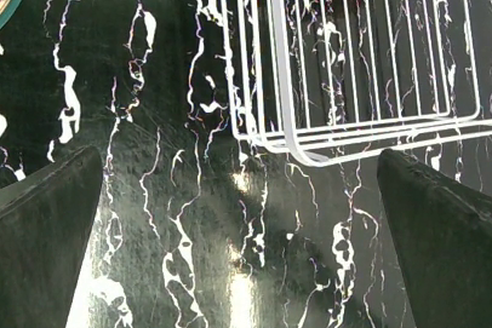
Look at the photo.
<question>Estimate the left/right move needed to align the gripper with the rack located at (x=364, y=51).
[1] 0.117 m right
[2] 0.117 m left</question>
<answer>1</answer>
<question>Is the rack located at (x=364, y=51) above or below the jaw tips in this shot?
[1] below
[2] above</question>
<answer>2</answer>
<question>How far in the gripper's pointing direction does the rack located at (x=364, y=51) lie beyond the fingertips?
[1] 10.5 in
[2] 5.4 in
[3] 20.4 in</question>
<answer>1</answer>
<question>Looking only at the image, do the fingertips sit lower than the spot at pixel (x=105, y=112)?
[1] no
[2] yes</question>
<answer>2</answer>
